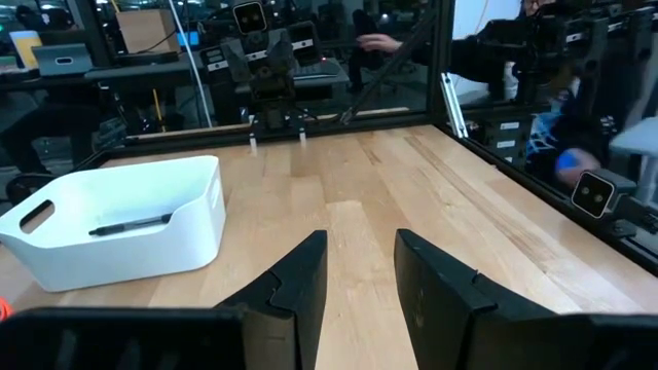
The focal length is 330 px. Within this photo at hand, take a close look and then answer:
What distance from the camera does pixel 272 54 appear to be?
1.691 ft

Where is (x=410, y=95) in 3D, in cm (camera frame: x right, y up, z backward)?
(18.6, 22.1, -78.5)

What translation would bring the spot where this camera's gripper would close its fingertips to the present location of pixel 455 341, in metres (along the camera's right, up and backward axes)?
(0.014, -0.011, 0.045)

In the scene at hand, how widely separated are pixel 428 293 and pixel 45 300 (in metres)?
0.41

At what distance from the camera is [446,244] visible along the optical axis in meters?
0.37

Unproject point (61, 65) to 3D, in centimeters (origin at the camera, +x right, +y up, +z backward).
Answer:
(-131.6, 60.1, -160.1)

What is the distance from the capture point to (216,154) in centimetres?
68.4

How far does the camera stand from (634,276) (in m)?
0.30

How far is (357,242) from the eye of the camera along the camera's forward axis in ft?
1.25

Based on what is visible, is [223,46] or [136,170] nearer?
[136,170]

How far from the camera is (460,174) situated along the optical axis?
0.53 metres

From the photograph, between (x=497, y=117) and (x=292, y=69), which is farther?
(x=497, y=117)

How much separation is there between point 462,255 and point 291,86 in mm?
493

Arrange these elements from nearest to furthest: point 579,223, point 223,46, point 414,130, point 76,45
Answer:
point 579,223, point 223,46, point 414,130, point 76,45

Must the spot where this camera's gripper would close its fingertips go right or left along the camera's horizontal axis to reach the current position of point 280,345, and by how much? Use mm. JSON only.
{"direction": "left", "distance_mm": 17}

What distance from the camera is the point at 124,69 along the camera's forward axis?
3.321 ft

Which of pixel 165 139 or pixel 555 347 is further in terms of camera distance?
pixel 165 139

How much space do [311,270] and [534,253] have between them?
0.34m

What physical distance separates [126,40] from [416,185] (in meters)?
1.20

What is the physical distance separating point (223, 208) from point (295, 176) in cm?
15.9

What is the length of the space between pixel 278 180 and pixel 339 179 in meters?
0.10

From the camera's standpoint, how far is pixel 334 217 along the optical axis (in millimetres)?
435

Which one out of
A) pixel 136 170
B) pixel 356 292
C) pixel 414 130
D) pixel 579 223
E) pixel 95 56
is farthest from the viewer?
pixel 95 56

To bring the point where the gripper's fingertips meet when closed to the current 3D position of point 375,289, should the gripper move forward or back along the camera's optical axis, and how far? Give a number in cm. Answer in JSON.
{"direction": "forward", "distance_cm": 20.3}

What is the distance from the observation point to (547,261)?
329 millimetres

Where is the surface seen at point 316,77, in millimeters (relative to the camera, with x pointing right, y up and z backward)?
(-51, 363, -1086)

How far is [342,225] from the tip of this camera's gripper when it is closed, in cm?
30.8
